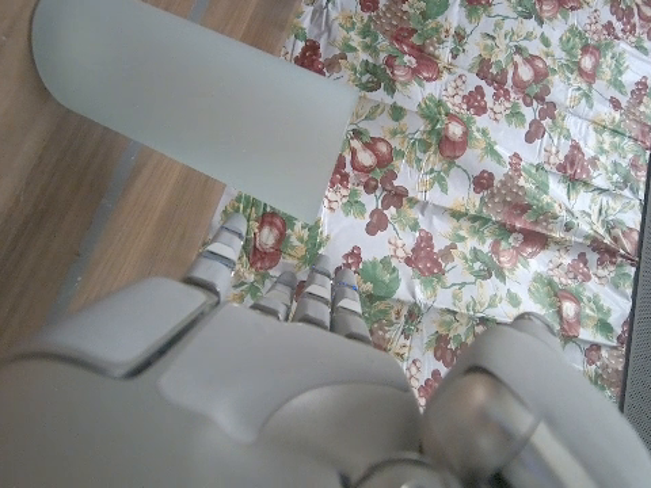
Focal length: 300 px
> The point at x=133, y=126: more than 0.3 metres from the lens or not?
Nope.
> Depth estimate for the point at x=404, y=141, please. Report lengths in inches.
The distance between the lens and the point at x=404, y=141 is 23.5 inches.
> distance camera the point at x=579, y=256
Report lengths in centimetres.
The z-distance from the camera to the point at x=579, y=256 is 59.5 centimetres.
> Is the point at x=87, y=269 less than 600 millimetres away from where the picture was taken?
Yep.
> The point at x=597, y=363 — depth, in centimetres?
Relative to the camera, the point at x=597, y=363 sits at a depth of 54.9 centimetres.
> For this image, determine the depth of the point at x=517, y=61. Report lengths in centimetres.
The distance from the camera to the point at x=517, y=61 is 63.0 centimetres.
